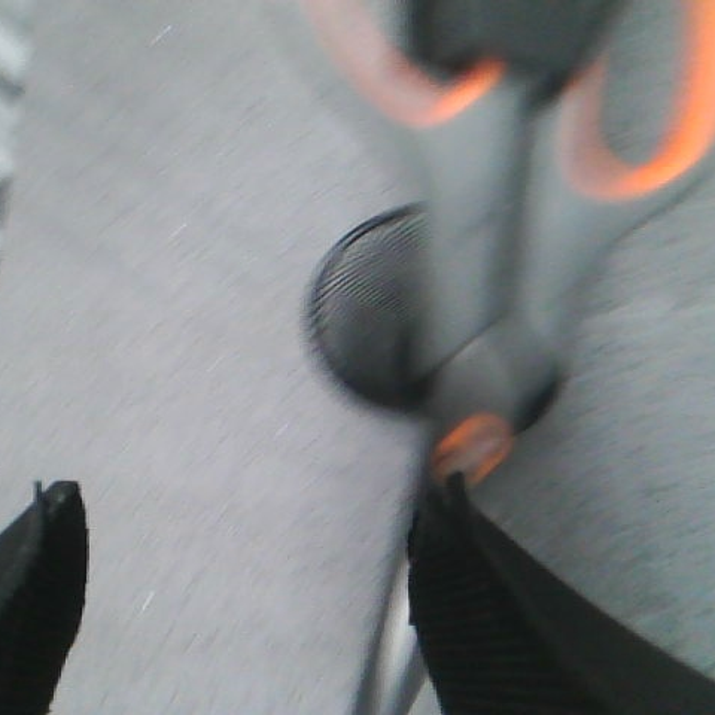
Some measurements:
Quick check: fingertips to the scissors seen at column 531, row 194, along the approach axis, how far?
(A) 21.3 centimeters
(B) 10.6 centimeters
B
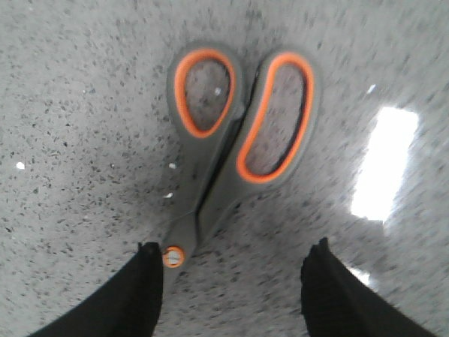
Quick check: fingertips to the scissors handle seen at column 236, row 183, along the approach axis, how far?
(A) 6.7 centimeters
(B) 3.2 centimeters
A
